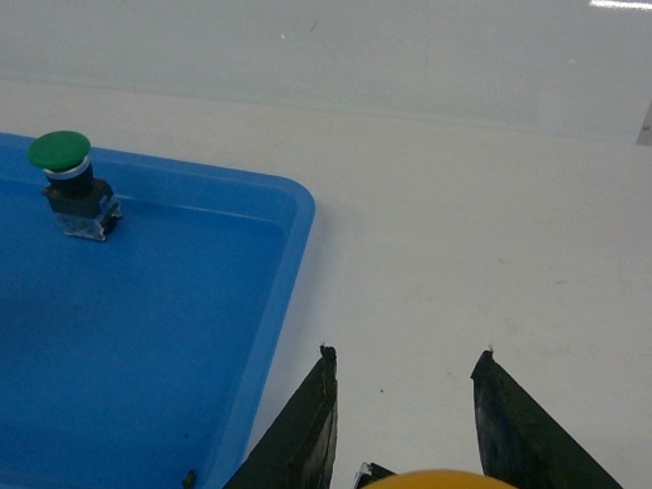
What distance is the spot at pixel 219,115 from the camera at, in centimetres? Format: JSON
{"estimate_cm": 51.4}
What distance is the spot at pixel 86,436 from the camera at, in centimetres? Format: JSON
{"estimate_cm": 28.2}
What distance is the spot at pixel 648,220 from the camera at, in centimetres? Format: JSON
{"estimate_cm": 42.7}
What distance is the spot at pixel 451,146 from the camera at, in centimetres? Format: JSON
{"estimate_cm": 49.3}
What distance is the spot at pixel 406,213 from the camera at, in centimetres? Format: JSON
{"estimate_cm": 42.0}
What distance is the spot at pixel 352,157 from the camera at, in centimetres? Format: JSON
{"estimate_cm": 47.2}
